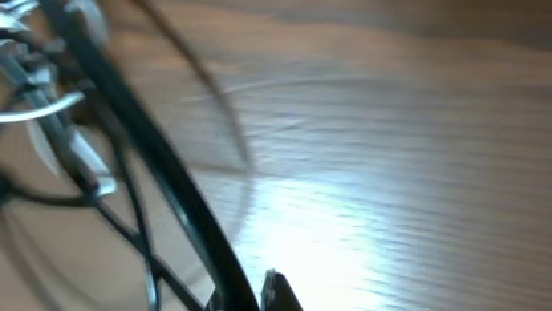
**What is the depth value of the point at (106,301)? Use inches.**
9.4

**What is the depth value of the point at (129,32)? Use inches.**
7.0

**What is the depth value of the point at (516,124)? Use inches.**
5.8

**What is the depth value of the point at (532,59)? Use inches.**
5.5

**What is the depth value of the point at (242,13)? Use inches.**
6.4

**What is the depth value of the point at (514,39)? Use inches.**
5.5

